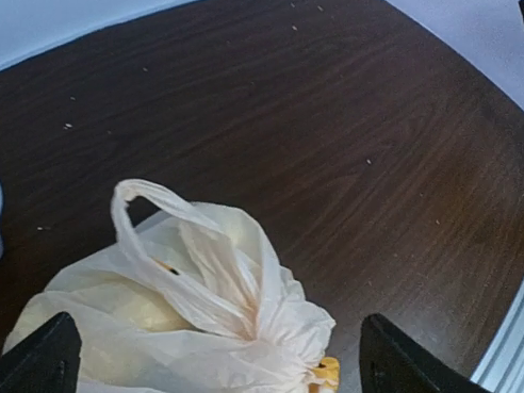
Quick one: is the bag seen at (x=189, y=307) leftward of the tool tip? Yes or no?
yes

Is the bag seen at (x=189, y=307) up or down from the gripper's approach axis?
down

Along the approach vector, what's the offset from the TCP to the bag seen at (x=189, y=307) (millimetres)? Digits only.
90

